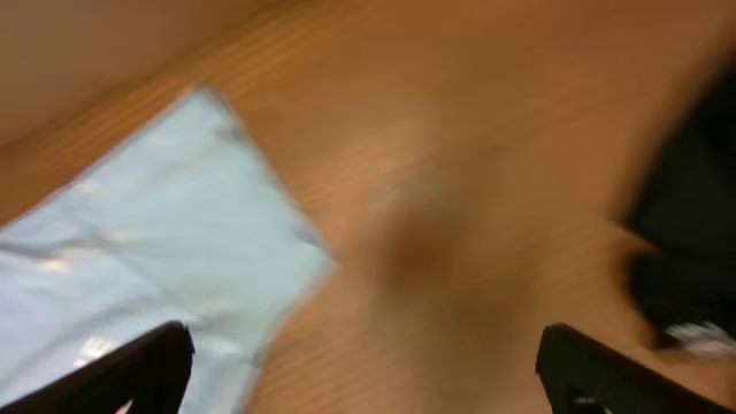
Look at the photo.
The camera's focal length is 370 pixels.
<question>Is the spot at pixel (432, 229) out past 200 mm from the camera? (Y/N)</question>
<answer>Y</answer>
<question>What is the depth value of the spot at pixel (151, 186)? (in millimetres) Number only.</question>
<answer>319</answer>
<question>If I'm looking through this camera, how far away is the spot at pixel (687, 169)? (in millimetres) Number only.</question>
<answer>278</answer>
